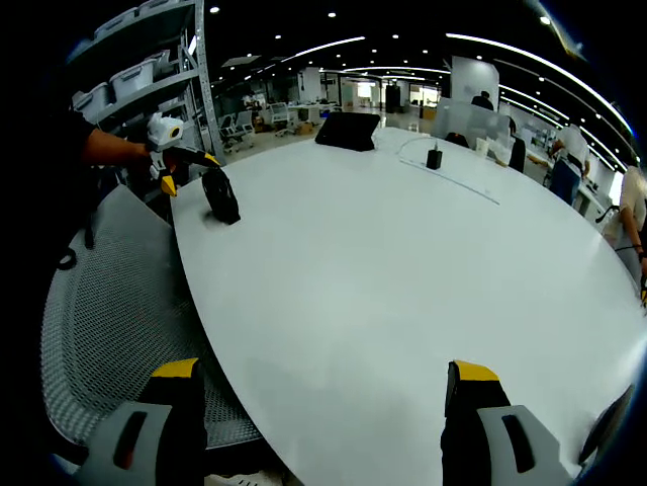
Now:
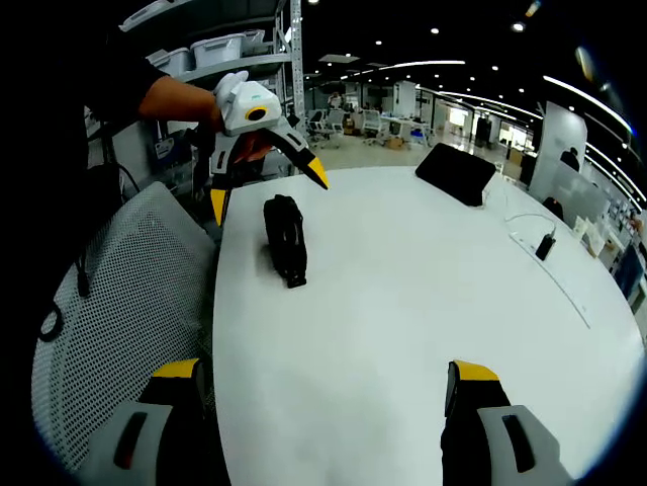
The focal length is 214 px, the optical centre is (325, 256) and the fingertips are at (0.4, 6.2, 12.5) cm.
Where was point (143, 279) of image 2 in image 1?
[125, 245]
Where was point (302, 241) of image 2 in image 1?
[232, 193]
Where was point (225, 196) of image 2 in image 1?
[173, 181]
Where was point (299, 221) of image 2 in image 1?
[227, 180]
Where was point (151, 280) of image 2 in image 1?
[131, 246]
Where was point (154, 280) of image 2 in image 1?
[134, 246]
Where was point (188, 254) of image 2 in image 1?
[154, 231]
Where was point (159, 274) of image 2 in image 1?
[136, 241]
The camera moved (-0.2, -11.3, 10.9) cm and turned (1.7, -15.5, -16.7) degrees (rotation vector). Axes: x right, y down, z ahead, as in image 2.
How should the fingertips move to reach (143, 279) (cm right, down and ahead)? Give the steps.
Same point in image 1: (125, 245)
Lens distortion: too large to triangulate
Estimated depth ~ 17.4 cm
Right of the camera ~ -20.4 cm
Down from the camera ~ 2.6 cm
Offset = (right, down, depth) - fingertips = (-20.4, 2.6, 17.4) - (0.4, 6.2, 12.5) = (-20.8, -3.6, 4.9) cm
Would closing now pinch that exact spot? no
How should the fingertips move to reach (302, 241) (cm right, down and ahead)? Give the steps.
Same point in image 1: (232, 193)
Lens distortion: too large to triangulate
Estimated depth ~ 26.0 cm
Right of the camera = (x - centre x) * depth / focal length = (302 - 325) * 26.0 / 214 = -2.8 cm
Down from the camera = (y - centre y) * depth / focal length = (241 - 256) * 26.0 / 214 = -1.8 cm
Offset = (right, down, depth) - fingertips = (-2.8, -1.8, 26.0) - (0.4, 6.2, 12.5) = (-3.2, -8.0, 13.5) cm
Would closing now pinch that exact spot? no
